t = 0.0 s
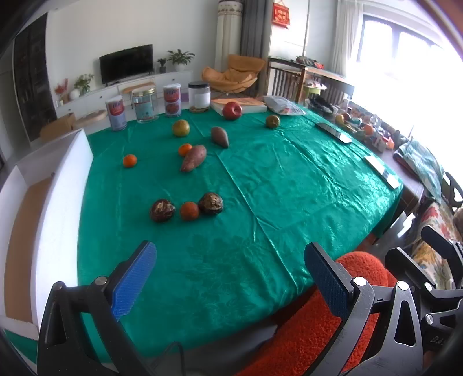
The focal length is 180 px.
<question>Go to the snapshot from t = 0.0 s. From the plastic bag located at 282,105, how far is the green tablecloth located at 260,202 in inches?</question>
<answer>About 21.0 inches.</answer>
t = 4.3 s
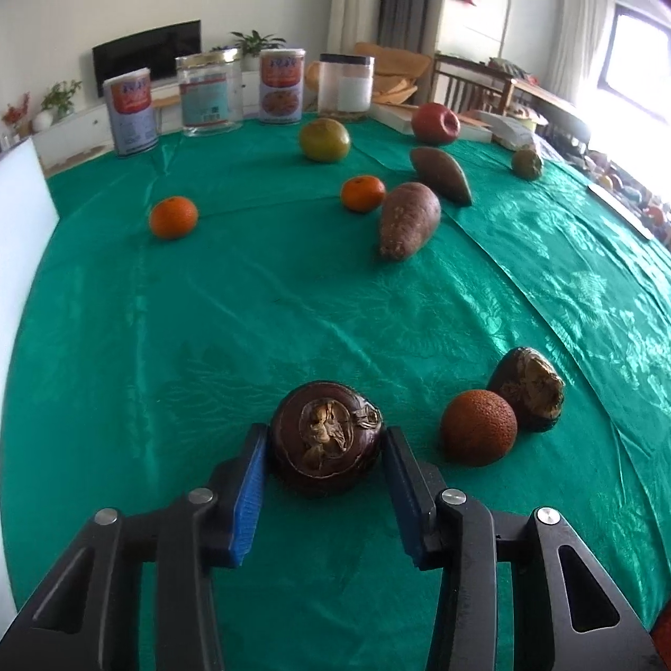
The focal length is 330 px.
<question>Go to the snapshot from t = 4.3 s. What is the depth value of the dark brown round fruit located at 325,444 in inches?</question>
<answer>It's roughly 4.1 inches from the lens.</answer>
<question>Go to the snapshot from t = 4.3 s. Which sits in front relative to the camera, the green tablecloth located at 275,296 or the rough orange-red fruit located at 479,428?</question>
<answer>Should be the rough orange-red fruit.</answer>
